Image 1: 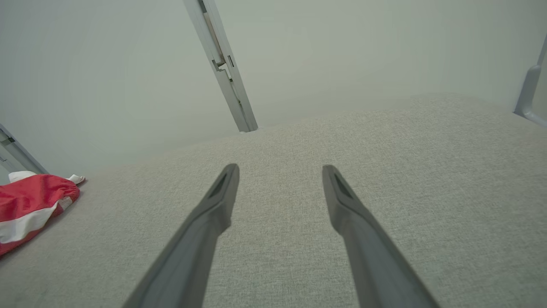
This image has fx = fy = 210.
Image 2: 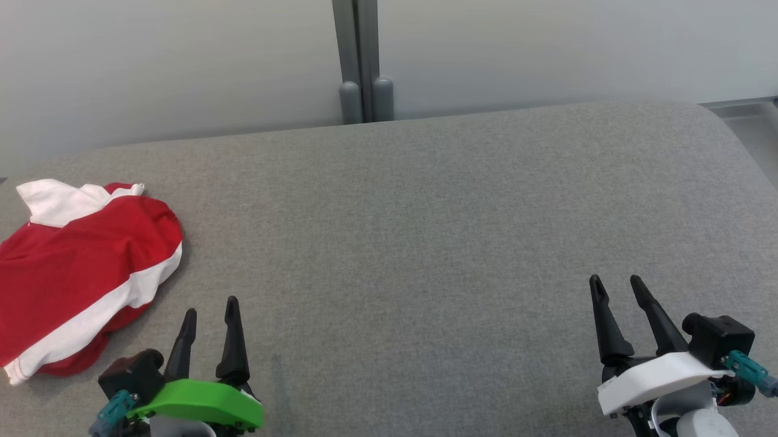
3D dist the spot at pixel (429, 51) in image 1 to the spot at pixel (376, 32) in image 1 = 0.180 meters
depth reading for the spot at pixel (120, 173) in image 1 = 0.472 meters
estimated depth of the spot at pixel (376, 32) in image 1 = 0.613 meters
